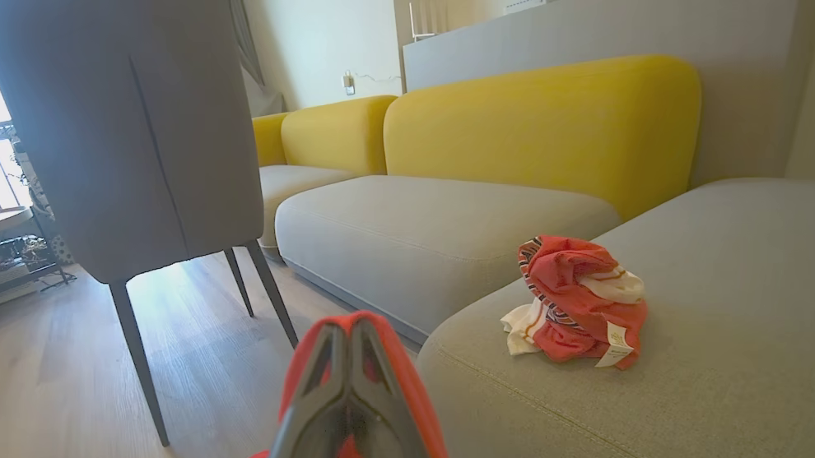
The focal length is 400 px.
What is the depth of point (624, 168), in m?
0.998
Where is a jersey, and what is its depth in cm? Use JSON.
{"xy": [577, 300], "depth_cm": 42.5}
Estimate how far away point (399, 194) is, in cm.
128.8
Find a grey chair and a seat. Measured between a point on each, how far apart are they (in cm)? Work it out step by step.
Grey chair: pixel (141, 149), depth ≈ 69.0 cm
Seat: pixel (658, 427), depth ≈ 36.3 cm
Difference in the image plane ≈ 75.3 cm
Depth difference = 69.0 − 36.3 = 32.7 cm
Total distance = √(difference in the image plane² + depth difference²) = √(75.3² + 32.7²) = 82.1 cm
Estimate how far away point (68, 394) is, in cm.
121.1
